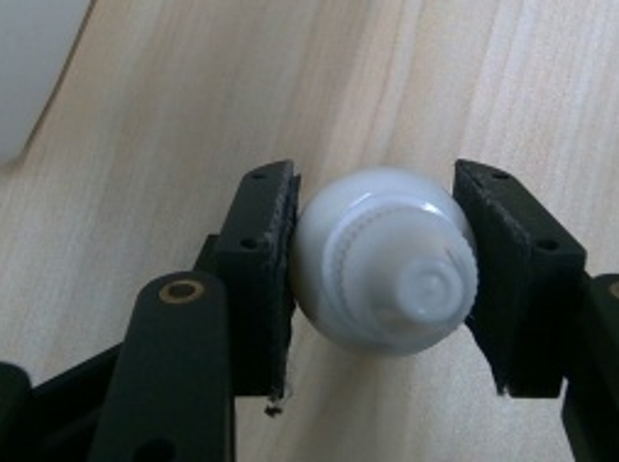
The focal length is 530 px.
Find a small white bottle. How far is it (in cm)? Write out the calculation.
Pixel: (382, 260)
Edges: (384, 169), (384, 353)
Size in the image = 353 - 169 = 184 px
Real size ≈ 2.9 cm
Distance from the camera = focal length * real size / size in the image = 530 * 2.9 / 184 = 8.4 cm
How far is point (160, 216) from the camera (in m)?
0.14
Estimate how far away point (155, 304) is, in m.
0.07
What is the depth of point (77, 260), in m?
0.13
